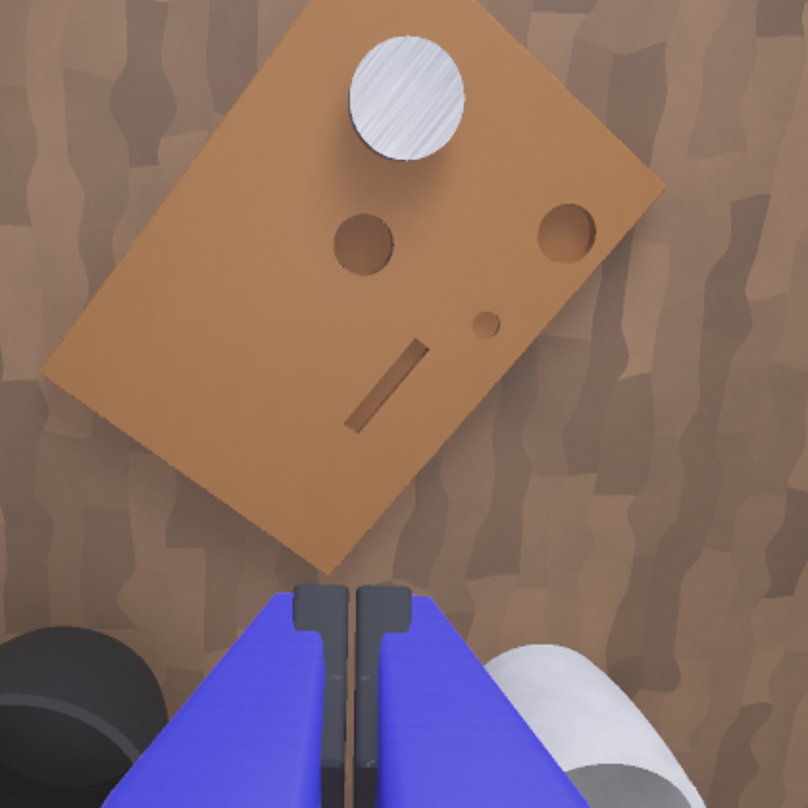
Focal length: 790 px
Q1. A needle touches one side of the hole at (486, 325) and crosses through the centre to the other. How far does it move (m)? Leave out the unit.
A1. 0.011

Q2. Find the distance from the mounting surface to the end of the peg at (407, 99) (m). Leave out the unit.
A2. 0.014

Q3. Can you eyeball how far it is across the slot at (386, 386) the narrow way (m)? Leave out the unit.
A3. 0.008

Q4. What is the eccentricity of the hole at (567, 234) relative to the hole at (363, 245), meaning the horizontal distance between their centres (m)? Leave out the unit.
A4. 0.079

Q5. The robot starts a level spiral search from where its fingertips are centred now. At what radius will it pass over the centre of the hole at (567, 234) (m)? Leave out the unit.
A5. 0.102

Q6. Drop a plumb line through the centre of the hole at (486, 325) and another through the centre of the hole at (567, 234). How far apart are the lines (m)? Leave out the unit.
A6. 0.046

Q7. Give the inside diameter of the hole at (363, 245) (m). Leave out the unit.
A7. 0.023

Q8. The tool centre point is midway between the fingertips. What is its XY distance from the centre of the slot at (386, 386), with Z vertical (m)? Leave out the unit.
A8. 0.034

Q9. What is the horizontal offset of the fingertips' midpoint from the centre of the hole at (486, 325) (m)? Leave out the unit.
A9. 0.065

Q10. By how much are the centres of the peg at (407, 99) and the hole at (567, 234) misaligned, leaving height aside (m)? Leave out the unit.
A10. 0.080

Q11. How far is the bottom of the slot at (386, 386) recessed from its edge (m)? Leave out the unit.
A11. 0.005

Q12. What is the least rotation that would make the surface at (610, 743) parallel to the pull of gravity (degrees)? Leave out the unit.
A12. 1

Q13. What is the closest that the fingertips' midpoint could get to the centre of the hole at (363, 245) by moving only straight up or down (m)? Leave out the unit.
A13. 0.037

